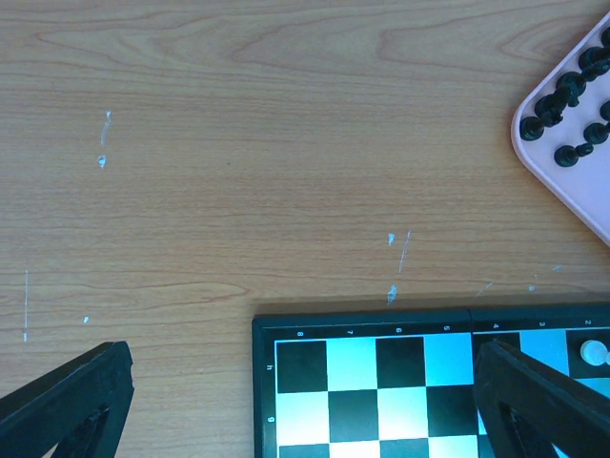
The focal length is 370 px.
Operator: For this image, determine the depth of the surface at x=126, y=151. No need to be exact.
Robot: The surface at x=126, y=151 sits about 25 centimetres away.
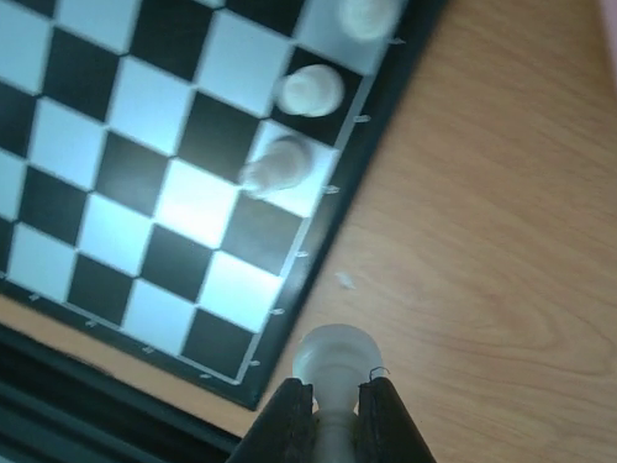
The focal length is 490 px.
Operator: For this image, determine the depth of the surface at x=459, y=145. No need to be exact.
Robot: The surface at x=459, y=145 sits about 20 centimetres away.
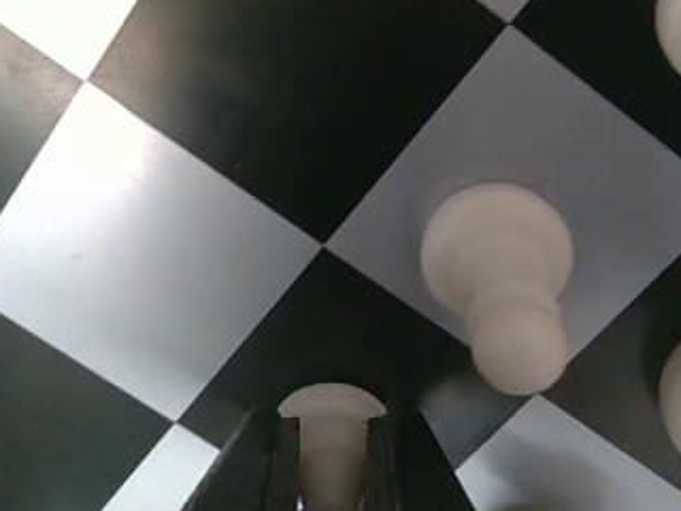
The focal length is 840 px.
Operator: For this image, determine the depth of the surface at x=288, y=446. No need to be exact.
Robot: The surface at x=288, y=446 sits about 8 centimetres away.
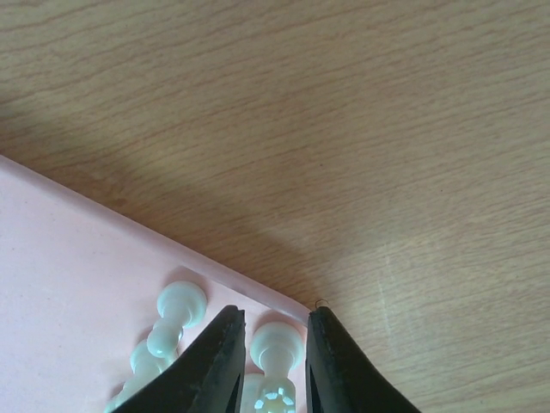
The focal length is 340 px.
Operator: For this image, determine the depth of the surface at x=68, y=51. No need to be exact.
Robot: The surface at x=68, y=51 sits about 9 centimetres away.
